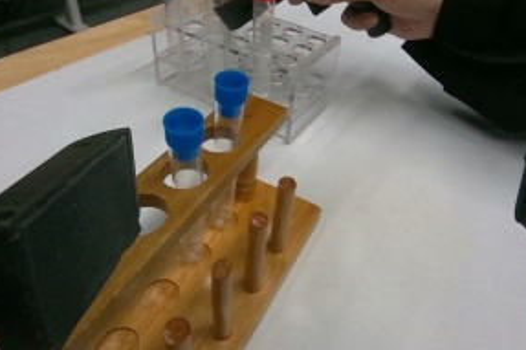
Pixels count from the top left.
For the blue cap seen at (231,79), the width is 1.4 cm.
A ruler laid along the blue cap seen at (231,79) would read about 2.3 cm.
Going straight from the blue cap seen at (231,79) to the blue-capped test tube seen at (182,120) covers 3.8 cm.
